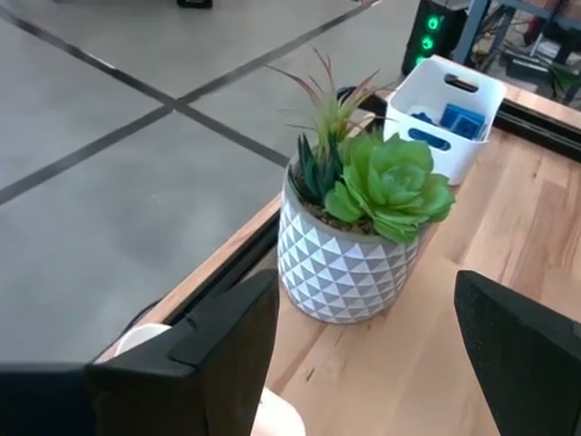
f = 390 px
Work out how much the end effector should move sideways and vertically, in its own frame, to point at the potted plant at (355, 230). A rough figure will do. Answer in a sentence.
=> The sideways and vertical offset from the gripper's axis to the potted plant at (355, 230) is 2mm to the right and 56mm down.
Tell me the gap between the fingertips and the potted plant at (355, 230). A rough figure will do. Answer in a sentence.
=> The distance from the fingertips to the potted plant at (355, 230) is 196mm.
